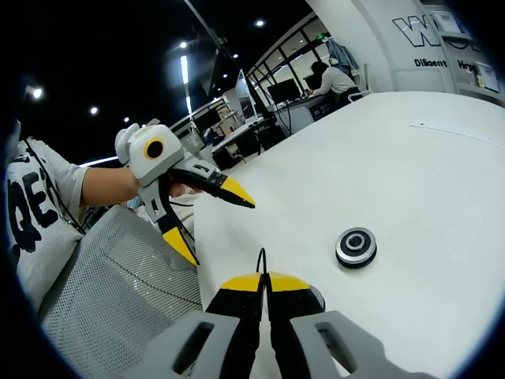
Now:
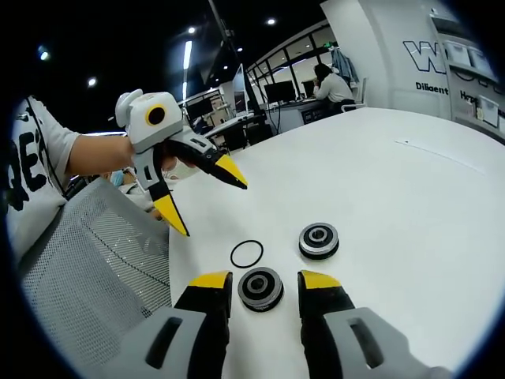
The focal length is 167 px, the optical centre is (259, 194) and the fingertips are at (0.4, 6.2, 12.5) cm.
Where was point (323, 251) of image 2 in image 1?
[361, 259]
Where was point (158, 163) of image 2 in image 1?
[165, 192]
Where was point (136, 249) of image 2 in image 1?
[162, 267]
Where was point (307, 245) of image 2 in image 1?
[344, 255]
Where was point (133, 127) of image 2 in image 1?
[134, 163]
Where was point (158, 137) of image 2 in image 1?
[160, 169]
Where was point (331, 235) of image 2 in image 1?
[369, 241]
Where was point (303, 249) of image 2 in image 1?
[340, 258]
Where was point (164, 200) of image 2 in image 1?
[172, 233]
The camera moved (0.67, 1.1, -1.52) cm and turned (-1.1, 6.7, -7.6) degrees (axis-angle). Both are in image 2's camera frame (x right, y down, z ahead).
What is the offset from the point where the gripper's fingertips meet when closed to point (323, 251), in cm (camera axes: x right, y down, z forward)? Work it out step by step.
Same point in image 1: (361, 259)
Lens distortion: too large to triangulate
Estimated depth ≈ 14.5 cm
Right of the camera ≈ 6.1 cm
Down from the camera ≈ 5.4 cm
From the fingertips = (right, down, depth) − fingertips = (6.1, 5.4, 14.5) − (0.4, 6.2, 12.5) = (5.7, -0.8, 2.0) cm
Would closing now pinch that exact spot? no
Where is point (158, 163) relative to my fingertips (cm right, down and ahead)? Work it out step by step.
Same point in image 1: (165, 192)
Lens distortion: too large to triangulate
Estimated depth ≈ 18.3 cm
Right of the camera ≈ -12.9 cm
Down from the camera ≈ -4.0 cm
From the fingertips = (right, down, depth) − fingertips = (-12.9, -4.0, 18.3) − (0.4, 6.2, 12.5) = (-13.3, -10.2, 5.8) cm
Would closing now pinch that exact spot? no
